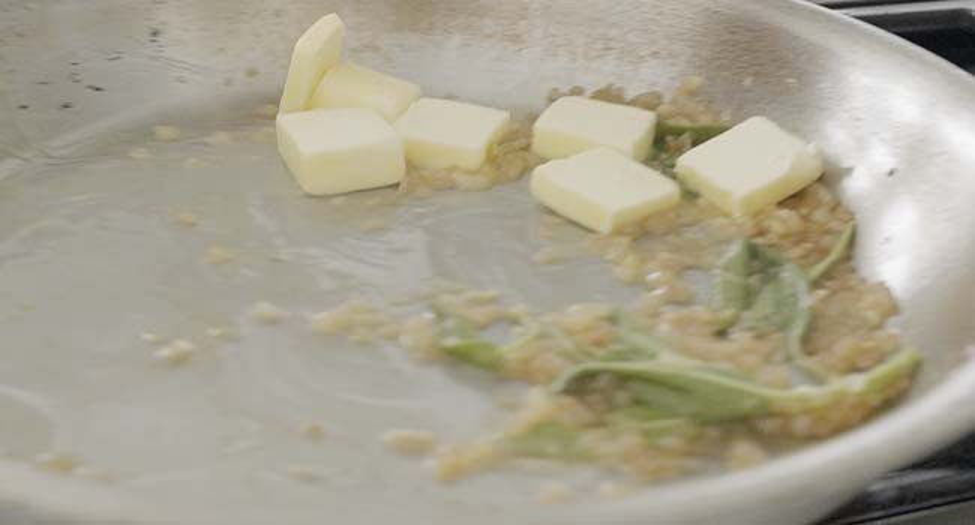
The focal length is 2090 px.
The butter cube near (750, 167) — real length? Measure in mm.
=> 35 mm
Distance of the butter cube near (750, 167) from the lens? Measure in mm.
=> 507 mm
